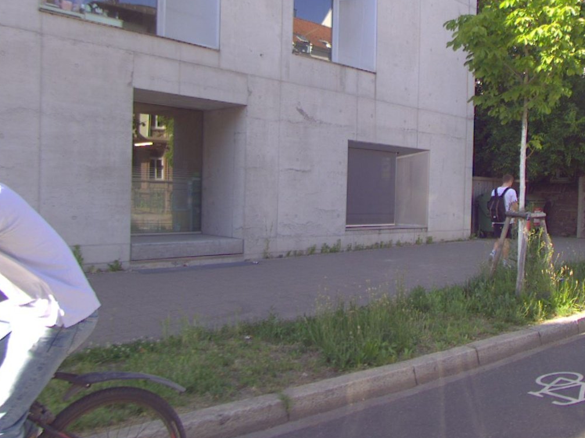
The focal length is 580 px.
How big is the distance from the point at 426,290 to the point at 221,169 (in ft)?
19.8

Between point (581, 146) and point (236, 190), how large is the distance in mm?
11470

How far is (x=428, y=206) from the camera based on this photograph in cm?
1587

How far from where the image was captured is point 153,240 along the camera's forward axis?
1088 centimetres

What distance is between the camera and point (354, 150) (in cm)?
1420

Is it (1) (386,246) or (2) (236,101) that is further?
(1) (386,246)

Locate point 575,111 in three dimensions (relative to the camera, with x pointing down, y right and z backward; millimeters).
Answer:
(-3253, 8874, -17459)

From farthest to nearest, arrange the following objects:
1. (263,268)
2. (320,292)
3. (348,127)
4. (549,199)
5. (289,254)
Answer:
(549,199)
(348,127)
(289,254)
(263,268)
(320,292)

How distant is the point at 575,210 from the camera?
804 inches

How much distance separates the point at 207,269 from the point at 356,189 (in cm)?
524

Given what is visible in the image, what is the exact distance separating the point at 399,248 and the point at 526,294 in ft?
22.9

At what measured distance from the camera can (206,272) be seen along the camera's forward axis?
10.0 m

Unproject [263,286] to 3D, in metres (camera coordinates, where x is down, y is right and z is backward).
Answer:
(0.99, -0.44, -8.85)

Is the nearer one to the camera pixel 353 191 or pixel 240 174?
pixel 240 174

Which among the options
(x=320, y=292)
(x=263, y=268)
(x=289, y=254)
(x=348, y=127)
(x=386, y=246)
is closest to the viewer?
(x=320, y=292)

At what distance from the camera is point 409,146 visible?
50.1ft

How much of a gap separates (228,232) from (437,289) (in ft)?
16.8

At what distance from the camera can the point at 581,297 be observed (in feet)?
25.8

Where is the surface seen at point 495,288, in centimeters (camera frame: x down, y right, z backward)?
(89, 269, -753)

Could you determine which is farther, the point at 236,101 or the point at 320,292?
the point at 236,101

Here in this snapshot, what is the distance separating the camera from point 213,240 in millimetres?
11414

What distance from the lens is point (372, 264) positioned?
36.9 ft

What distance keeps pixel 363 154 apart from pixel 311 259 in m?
3.63
